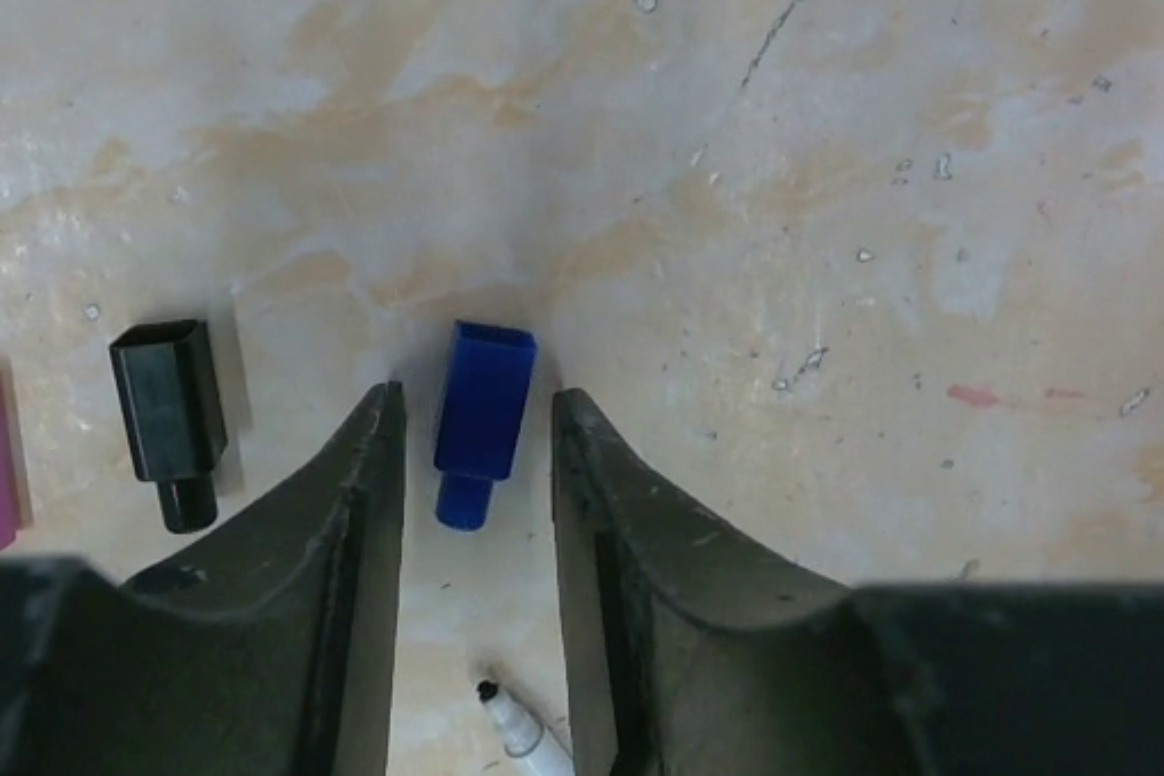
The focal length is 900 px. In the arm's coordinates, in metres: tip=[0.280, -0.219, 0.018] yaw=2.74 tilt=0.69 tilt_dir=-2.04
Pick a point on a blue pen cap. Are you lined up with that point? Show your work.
Blue pen cap: at (489, 377)
Where the gripper would land if lowered vertically: (482, 412)
Offset right in the image ≈ 0.001 m
Offset up in the image ≈ 0.007 m
Image right, in the arm's axes = (cos(yaw), sin(yaw)) = (cos(2.74), sin(2.74)) = (-0.920, 0.391)
Image up, in the arm's axes = (-sin(yaw), cos(yaw)) = (-0.391, -0.920)
Move = offset right · image right + offset up · image up = 0.001 · (-0.920, 0.391) + 0.007 · (-0.391, -0.920) = (-0.004, -0.006) m
New position = tip + move = (0.280, -0.219) + (-0.004, -0.006) = (0.276, -0.225) m
Length of the move = √((-0.004)² + (-0.006)²) = 0.007 m
Lined up (within 0.02 m)? 0.007 < 0.02, so yes
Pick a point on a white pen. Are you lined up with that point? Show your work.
White pen: at (535, 747)
Where the gripper would land if lowered vertically: (482, 412)
Offset right in the image ≈ 0.009 m
Offset up in the image ≈ -0.067 m
Image right, in the arm's axes = (cos(yaw), sin(yaw)) = (cos(2.74), sin(2.74)) = (-0.920, 0.391)
Image up, in the arm's axes = (-sin(yaw), cos(yaw)) = (-0.391, -0.920)
Move = offset right · image right + offset up · image up = 0.009 · (-0.920, 0.391) + (-0.067) · (-0.391, -0.920) = (0.018, 0.065) m
New position = tip + move = (0.280, -0.219) + (0.018, 0.065) = (0.298, -0.154) m
Length of the move = √(0.018² + 0.065²) = 0.067 m
Lined up (within 0.02 m)? 0.067 ≥ 0.02, so no
